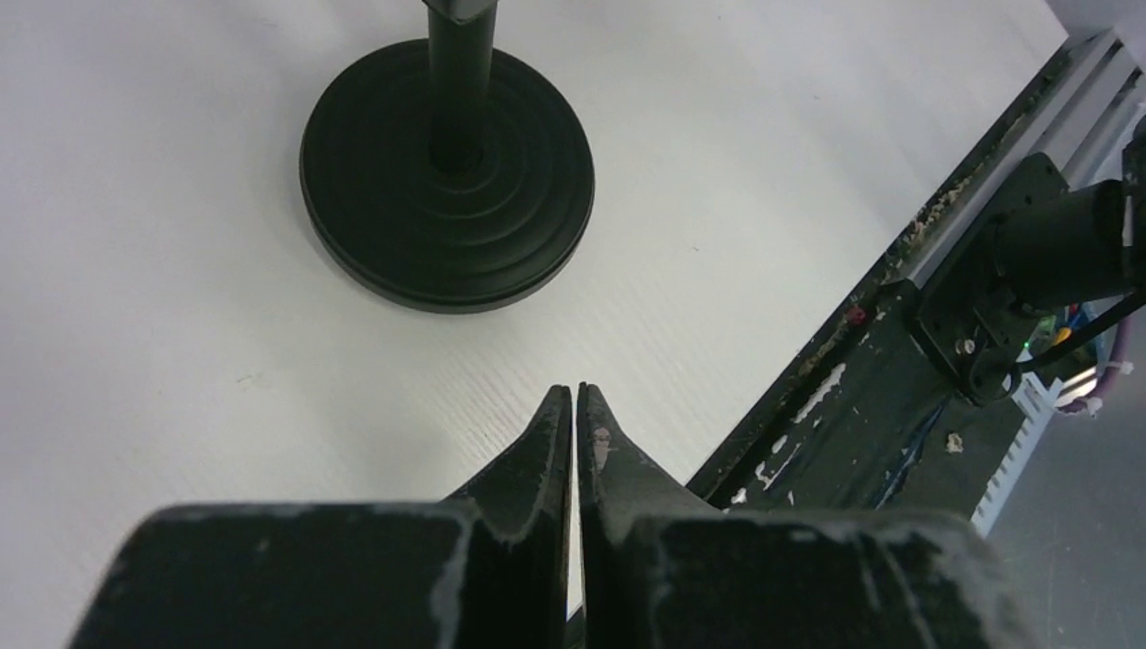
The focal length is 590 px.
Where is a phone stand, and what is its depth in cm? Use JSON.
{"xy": [446, 176], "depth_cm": 22.7}
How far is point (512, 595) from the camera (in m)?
0.049
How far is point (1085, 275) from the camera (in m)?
0.310
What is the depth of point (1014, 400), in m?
0.344
